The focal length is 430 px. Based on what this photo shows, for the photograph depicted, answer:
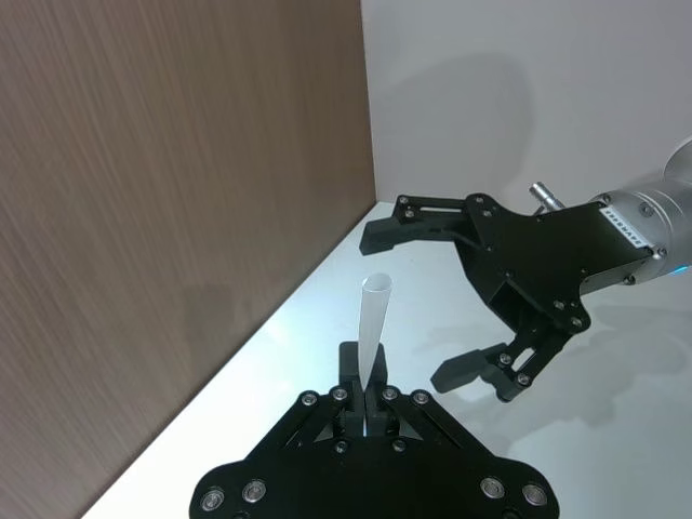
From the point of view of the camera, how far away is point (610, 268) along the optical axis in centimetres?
21.4

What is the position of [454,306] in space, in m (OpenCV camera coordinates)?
(0.142, 0.055, 0.560)

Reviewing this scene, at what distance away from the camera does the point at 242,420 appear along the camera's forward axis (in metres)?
0.465

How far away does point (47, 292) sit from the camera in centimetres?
31.4

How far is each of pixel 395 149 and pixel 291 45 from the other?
29.5 cm

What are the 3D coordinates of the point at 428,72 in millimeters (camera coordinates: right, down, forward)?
(120, -279, 618)

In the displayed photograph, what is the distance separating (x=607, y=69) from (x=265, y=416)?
57.1 centimetres

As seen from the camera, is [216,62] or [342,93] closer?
[216,62]

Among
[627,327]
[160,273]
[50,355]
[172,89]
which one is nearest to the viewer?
[50,355]

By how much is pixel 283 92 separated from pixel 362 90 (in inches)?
8.24

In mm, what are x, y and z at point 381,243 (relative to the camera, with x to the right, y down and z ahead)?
(18, -11, 219)

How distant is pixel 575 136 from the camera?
575mm

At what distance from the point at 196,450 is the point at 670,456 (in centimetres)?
44.5

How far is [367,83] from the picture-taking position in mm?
674

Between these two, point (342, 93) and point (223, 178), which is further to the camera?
point (342, 93)

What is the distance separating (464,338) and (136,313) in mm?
359

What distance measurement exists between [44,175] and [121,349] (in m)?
0.168

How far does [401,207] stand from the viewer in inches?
8.75

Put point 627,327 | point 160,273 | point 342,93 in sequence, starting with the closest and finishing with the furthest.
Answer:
point 160,273 < point 627,327 < point 342,93

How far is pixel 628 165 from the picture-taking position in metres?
0.566

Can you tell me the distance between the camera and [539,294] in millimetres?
194

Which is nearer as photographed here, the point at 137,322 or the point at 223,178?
the point at 137,322

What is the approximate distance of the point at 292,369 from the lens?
1.689 ft
